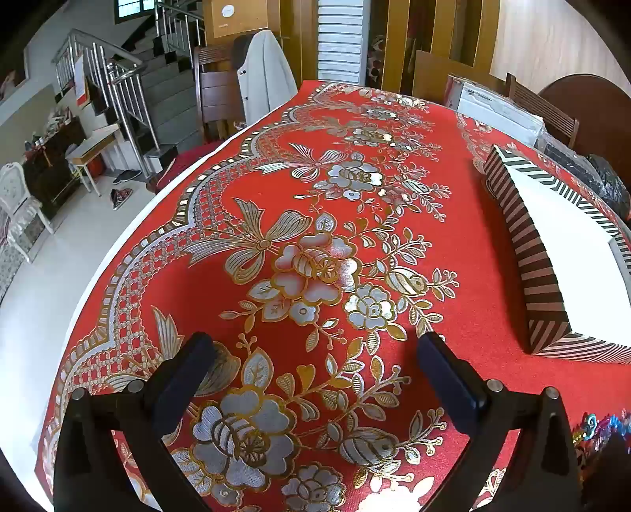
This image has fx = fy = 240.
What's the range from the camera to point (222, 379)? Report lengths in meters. The z-distance from the camera to point (222, 379) is 0.101 metres.
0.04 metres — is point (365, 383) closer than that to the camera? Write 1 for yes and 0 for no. 0
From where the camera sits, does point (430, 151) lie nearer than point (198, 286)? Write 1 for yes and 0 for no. 0
